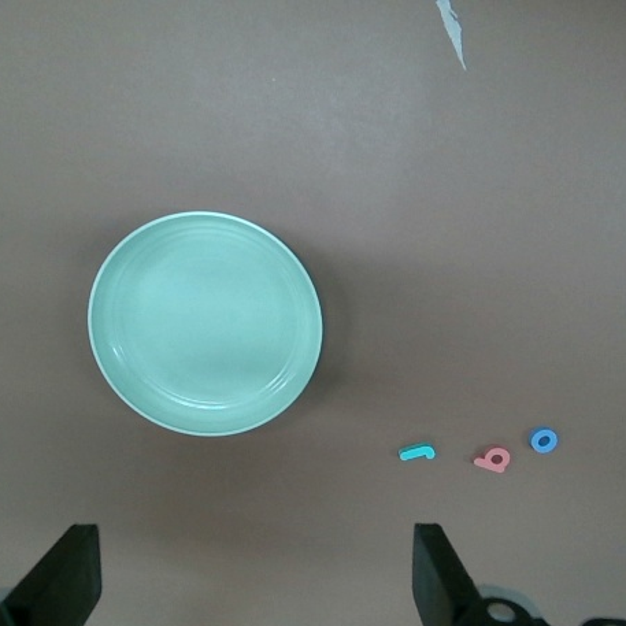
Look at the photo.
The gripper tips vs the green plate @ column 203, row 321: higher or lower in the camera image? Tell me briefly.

The gripper tips are lower in the camera image.

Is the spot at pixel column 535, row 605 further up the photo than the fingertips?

No.

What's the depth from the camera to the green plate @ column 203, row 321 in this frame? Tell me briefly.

Maybe 46.8 centimeters.

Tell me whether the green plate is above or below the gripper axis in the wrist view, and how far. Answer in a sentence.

Offset is 4.7 centimeters up.

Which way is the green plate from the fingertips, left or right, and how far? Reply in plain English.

6.8 centimeters to the left to line up with the green plate.

